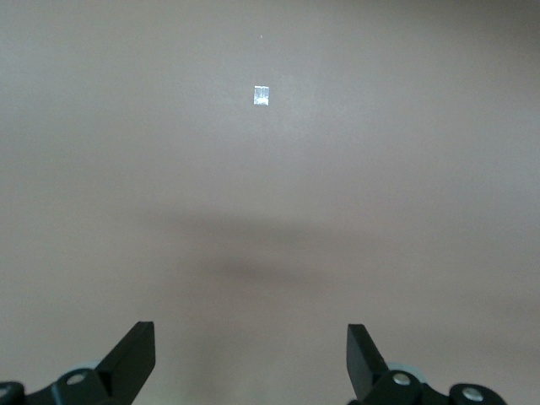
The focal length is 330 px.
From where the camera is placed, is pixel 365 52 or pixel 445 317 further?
pixel 445 317

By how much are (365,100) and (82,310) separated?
2.175 ft

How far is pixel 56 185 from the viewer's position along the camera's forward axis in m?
0.591

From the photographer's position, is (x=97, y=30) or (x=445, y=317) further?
(x=445, y=317)

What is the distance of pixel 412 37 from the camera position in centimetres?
55.8

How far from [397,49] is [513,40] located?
0.660 feet

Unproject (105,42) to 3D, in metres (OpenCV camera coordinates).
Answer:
(-0.286, -0.280, 0.555)

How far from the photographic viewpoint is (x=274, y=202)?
1.968 feet

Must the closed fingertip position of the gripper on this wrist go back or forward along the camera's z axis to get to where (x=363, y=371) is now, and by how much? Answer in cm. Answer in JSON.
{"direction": "back", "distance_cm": 4.2}

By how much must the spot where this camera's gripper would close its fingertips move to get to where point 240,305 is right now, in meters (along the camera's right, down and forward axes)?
(-0.052, 0.128, 0.465)

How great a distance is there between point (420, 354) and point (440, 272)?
0.546 ft

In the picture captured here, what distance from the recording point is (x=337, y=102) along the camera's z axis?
0.573 metres

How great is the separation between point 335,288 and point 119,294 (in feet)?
1.361

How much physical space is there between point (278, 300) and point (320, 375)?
0.584 feet

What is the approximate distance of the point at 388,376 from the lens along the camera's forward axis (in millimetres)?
109

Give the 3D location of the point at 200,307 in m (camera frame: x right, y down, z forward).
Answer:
(-0.140, 0.196, 0.631)

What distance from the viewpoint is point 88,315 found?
2.073 feet

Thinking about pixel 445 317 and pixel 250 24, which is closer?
pixel 250 24

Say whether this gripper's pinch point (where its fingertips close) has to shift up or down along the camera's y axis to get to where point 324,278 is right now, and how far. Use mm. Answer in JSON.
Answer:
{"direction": "down", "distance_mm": 75}

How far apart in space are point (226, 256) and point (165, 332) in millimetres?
197

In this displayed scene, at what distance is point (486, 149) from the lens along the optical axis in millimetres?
590

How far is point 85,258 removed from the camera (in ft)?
2.015

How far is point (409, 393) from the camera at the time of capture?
0.099 metres

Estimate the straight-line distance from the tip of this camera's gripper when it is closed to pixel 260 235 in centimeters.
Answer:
44.4

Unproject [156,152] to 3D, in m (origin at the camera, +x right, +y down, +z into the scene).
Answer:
(-0.208, -0.096, 0.584)
